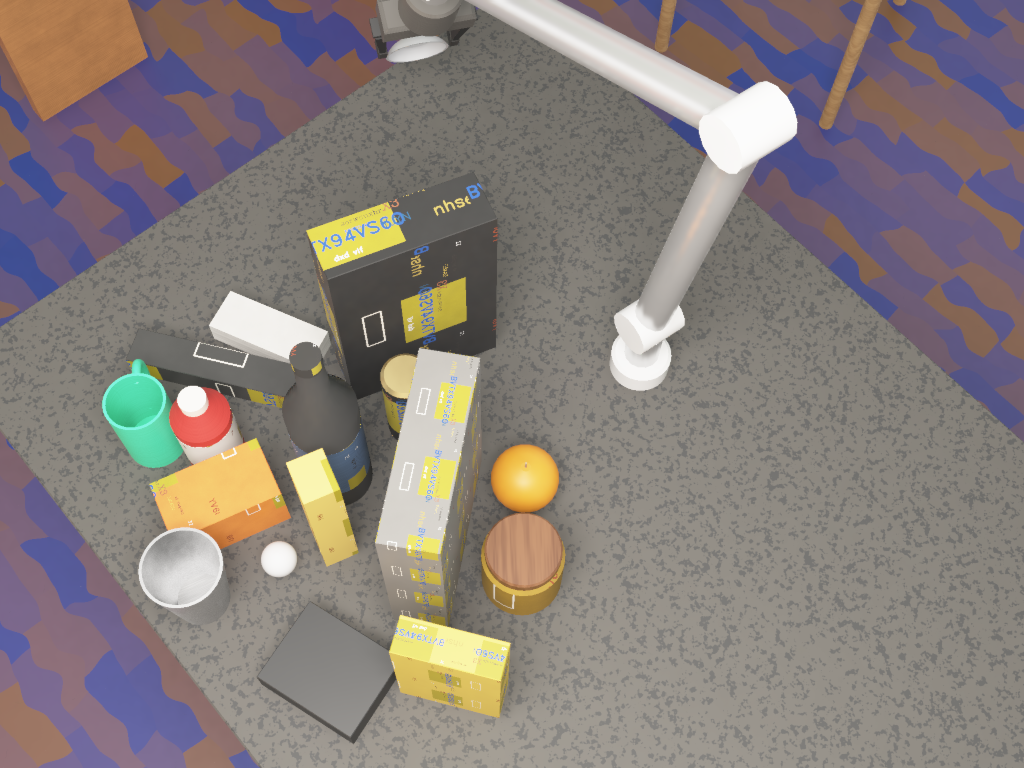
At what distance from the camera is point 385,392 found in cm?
137.7

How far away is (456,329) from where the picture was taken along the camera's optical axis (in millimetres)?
1456

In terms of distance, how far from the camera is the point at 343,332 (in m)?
1.355

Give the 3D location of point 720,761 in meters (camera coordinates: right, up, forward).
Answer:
(0.216, -0.391, 1.338)

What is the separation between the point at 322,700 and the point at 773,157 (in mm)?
1664

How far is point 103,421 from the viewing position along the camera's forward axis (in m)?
1.490

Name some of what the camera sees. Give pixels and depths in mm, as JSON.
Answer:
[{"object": "bottle", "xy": [327, 421], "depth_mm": 1267}, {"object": "bowl", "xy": [416, 48], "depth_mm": 1615}]

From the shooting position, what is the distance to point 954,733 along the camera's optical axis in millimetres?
1354

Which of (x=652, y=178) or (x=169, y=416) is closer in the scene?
(x=169, y=416)

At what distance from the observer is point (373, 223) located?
1.280 metres

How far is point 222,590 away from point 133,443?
199 mm

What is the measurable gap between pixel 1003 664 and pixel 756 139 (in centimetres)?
70.1

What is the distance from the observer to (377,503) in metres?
1.453

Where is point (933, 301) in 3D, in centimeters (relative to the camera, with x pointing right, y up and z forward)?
(80.4, 15.7, 246.5)

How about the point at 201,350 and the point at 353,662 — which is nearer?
the point at 353,662

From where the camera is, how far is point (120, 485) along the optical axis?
1.457 meters

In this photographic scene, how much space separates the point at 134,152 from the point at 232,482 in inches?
55.36

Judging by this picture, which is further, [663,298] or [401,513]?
[663,298]
